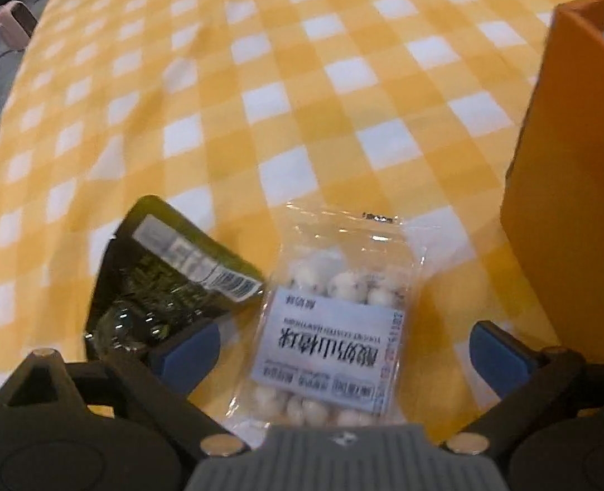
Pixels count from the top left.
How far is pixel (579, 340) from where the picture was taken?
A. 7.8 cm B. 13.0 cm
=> B. 13.0 cm
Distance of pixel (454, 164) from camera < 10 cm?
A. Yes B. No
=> B. No
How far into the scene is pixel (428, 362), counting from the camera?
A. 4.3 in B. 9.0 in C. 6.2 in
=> C. 6.2 in
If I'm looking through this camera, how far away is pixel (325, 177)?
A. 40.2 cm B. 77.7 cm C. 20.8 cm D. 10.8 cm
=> C. 20.8 cm
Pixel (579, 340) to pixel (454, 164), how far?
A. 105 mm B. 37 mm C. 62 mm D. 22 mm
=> A. 105 mm
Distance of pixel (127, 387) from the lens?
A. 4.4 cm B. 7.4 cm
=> B. 7.4 cm
